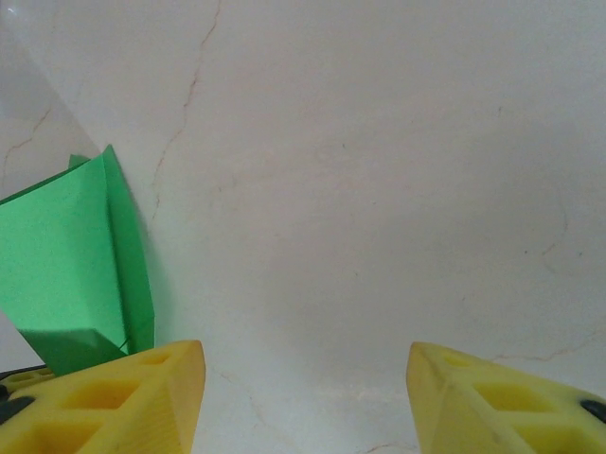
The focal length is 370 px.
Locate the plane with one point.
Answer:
(66,266)

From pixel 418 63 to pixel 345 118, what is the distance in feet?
0.102

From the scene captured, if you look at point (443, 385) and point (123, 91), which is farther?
point (123, 91)

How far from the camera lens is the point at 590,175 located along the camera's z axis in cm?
10.6

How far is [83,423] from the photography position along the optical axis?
5.9cm

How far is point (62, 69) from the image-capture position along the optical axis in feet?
0.719

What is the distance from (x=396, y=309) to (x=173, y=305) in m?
0.122

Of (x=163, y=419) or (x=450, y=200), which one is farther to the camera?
(x=450, y=200)

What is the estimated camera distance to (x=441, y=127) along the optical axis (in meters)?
0.124

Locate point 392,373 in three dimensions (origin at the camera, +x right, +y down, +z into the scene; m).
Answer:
(0.036, 0.057, 0.145)

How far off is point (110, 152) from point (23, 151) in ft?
0.317

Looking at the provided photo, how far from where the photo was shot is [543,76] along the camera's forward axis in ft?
0.355

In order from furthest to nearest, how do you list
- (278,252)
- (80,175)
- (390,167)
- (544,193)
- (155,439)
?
(80,175) > (278,252) > (390,167) > (544,193) > (155,439)

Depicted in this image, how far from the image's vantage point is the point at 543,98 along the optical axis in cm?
10.9

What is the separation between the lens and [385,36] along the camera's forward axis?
128 millimetres

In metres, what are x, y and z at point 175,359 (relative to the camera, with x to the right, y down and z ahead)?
(-0.027, 0.028, 0.079)

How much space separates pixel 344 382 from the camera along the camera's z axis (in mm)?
156
